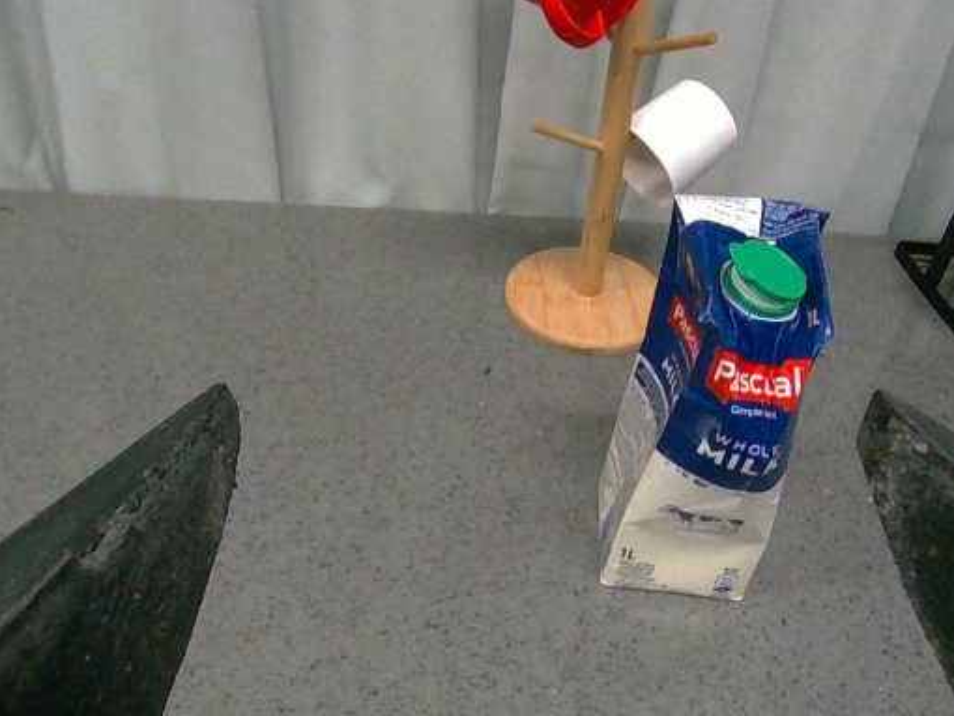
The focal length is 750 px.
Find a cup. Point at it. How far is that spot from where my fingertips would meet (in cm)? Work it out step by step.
Where the fingertips would meet: pixel (549, 414), depth ≈ 10.2 cm
Cup: pixel (685, 128), depth ≈ 51.0 cm
Forward = object depth − fingertip depth = 51.0 − 10.2 = 40.8 cm
Right of the fingertips ≈ 13.5 cm
Down from the fingertips ≈ -12.1 cm
Distance = √(forward² + right² + down²) = √(40.8² + 13.5² + (-12.1)²) = 44.6 cm
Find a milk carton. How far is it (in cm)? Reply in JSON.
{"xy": [739, 328], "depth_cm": 29.0}
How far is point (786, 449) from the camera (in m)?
0.305
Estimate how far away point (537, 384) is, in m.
0.515
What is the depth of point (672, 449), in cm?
31.7
